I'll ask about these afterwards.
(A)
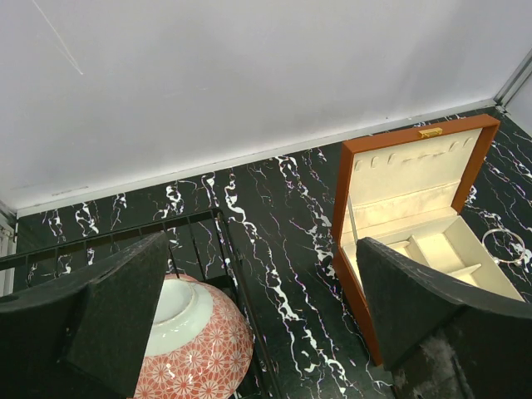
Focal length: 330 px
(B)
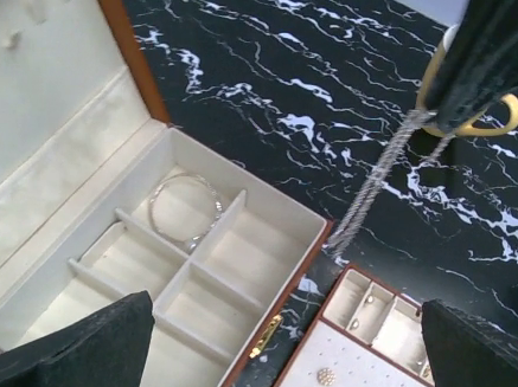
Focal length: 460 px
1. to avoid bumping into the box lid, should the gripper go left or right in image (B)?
Right.
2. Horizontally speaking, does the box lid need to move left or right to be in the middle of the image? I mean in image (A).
Left.
